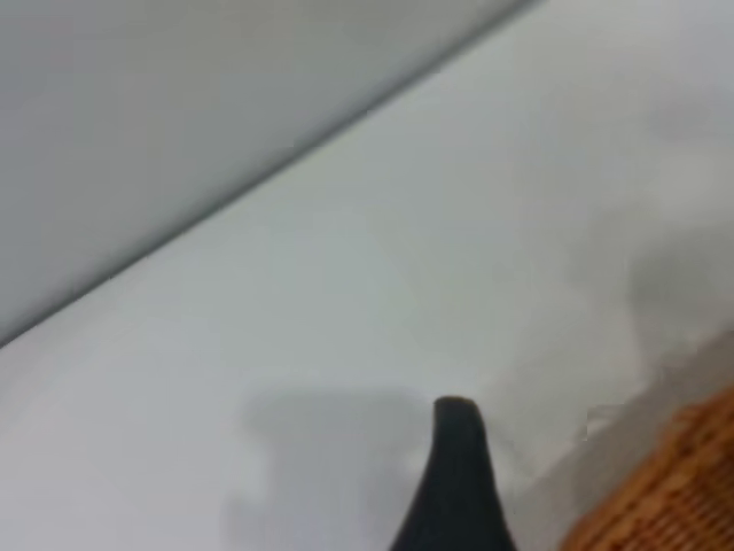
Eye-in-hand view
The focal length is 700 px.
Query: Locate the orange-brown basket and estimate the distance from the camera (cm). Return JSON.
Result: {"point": [677, 495], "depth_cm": 36.5}
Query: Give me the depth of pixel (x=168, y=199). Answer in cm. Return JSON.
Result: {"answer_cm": 43.4}
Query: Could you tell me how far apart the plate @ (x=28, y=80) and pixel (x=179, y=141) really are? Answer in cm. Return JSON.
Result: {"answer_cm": null}
